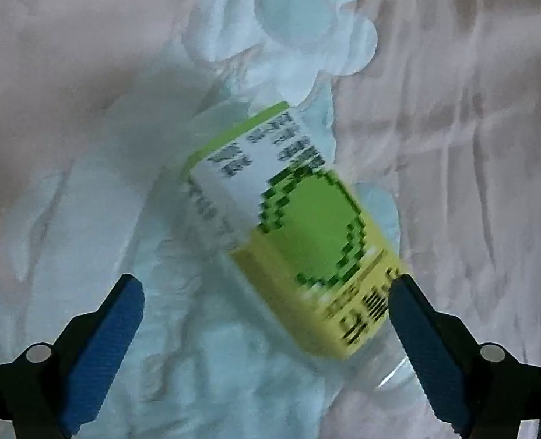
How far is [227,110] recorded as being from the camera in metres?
0.17

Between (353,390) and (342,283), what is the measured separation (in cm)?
7.8

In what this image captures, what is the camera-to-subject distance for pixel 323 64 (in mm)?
179

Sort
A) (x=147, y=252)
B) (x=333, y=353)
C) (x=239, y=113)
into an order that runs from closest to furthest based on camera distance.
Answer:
(x=333, y=353), (x=147, y=252), (x=239, y=113)

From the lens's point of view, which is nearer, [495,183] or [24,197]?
[24,197]

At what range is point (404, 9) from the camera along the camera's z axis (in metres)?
0.16

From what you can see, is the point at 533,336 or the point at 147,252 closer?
the point at 147,252

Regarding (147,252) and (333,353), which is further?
(147,252)

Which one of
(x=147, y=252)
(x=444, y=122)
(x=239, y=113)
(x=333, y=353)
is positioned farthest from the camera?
(x=444, y=122)

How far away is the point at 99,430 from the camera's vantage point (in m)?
0.13

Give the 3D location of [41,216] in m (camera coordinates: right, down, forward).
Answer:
(-0.104, 0.001, 0.140)

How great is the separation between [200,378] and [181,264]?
5.3cm

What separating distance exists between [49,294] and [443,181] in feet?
0.76

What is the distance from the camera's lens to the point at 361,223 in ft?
0.47

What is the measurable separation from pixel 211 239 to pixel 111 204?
1.94 inches

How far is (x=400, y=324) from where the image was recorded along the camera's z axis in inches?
4.10

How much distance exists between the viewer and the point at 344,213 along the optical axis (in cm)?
14.2

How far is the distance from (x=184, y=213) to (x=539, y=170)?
0.25 metres

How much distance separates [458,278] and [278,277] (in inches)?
5.66

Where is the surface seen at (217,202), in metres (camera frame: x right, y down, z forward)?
(-0.020, -0.006, 0.131)

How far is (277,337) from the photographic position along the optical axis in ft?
0.54

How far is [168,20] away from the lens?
0.15 m

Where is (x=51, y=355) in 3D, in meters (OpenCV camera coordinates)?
(-0.052, 0.034, 0.070)
